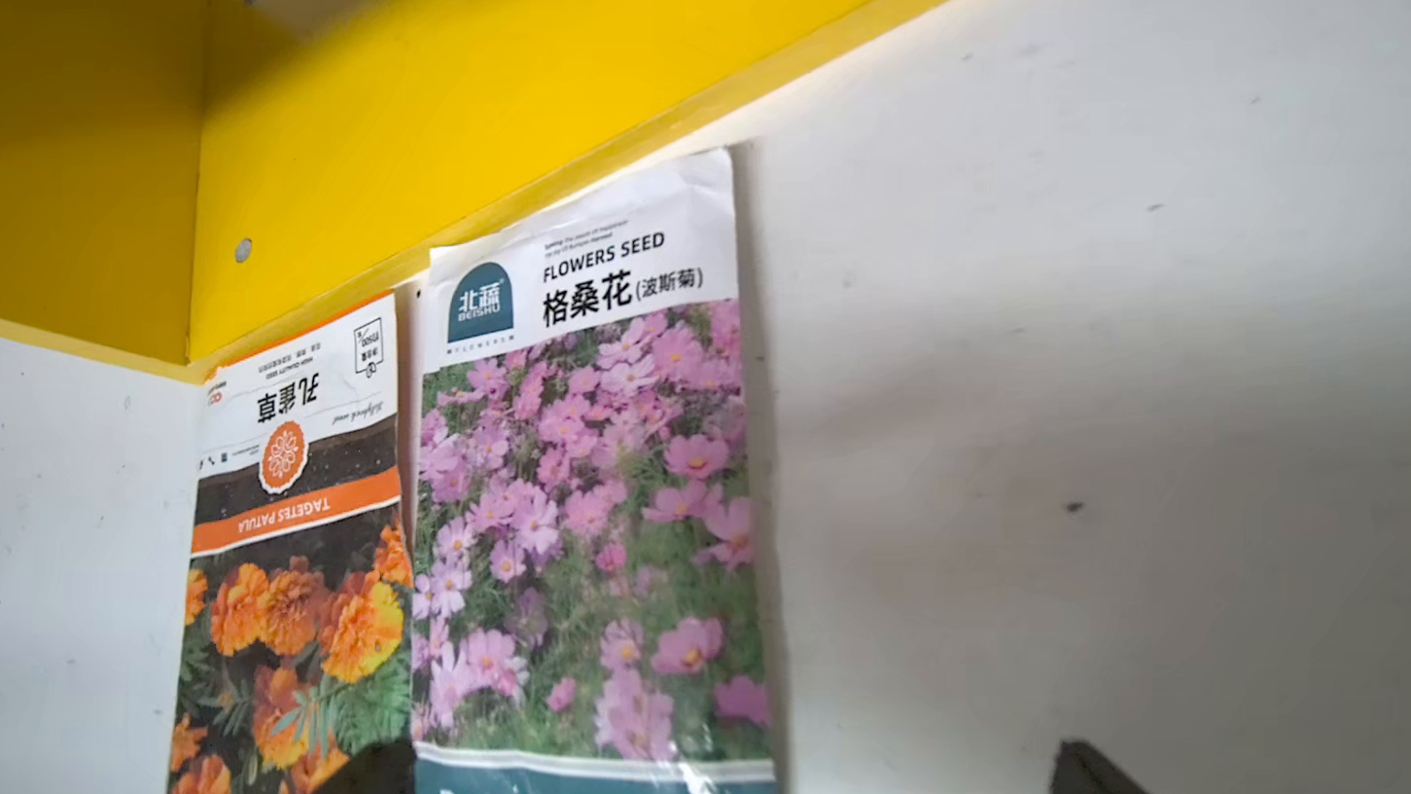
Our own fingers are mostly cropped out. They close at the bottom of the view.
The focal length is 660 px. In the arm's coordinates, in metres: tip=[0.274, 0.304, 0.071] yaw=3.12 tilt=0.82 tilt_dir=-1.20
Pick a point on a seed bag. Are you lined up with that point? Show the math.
Seed bag: at (590, 681)
Where the gripper would land if lowered straight down: (826, 712)
Error right in the image ≈ -0.058 m
Error up in the image ≈ 0.005 m
Image right, in the arm's axes = (cos(yaw), sin(yaw)) = (cos(3.12), sin(3.12)) = (-1.000, 0.022)
Image up, in the arm's axes = (-sin(yaw), cos(yaw)) = (-0.022, -1.000)
Move = error right × image right + error up × image up = -0.058 × (-1.000, 0.022) + 0.005 × (-0.022, -1.000) = (0.058, -0.006) m
Target = tip + move = (0.274, 0.304) + (0.058, -0.006) = (0.332, 0.298) m
Distance to move = √(0.058² + (-0.006)²) = 0.058 m
Lined up (within 0.02 m)? 0.058 ≥ 0.02, so no
